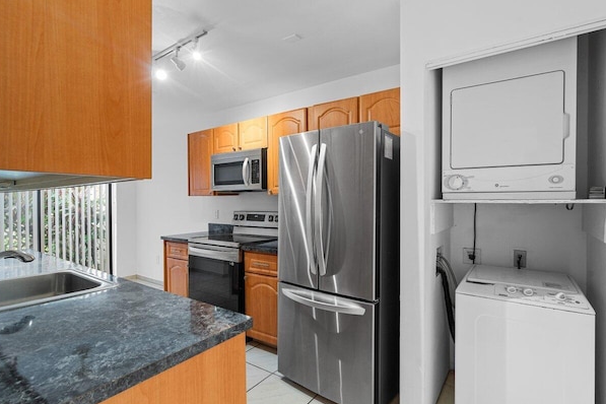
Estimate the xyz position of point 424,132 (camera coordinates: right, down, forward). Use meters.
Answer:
(0.68, -0.39, 1.72)

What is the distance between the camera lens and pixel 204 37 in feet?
7.41

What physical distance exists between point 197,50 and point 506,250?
2.72 metres

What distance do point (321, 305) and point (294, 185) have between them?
81 cm

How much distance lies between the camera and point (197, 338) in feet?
2.94

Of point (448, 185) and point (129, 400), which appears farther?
point (448, 185)

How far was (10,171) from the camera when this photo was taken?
2.19 ft

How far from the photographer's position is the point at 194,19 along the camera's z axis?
6.67ft

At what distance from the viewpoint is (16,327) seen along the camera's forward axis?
3.22ft

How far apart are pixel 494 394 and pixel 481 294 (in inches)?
19.2

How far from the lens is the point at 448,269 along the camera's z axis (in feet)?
7.36

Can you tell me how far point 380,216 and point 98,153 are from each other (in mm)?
1472

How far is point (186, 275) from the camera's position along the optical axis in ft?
11.1

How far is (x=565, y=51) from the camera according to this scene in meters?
1.46

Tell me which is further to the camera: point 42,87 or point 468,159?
point 468,159

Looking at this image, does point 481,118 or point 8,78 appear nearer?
point 8,78

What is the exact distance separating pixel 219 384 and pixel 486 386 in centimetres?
139

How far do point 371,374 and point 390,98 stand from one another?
1870 mm

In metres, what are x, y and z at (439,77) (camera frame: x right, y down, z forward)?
(0.83, -0.76, 1.89)

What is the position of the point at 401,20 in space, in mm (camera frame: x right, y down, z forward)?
(577, -1060, 1809)

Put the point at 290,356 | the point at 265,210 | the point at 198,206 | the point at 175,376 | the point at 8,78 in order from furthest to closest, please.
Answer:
the point at 198,206 → the point at 265,210 → the point at 290,356 → the point at 175,376 → the point at 8,78

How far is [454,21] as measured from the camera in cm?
164

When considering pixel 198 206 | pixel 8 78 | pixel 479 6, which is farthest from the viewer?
pixel 198 206
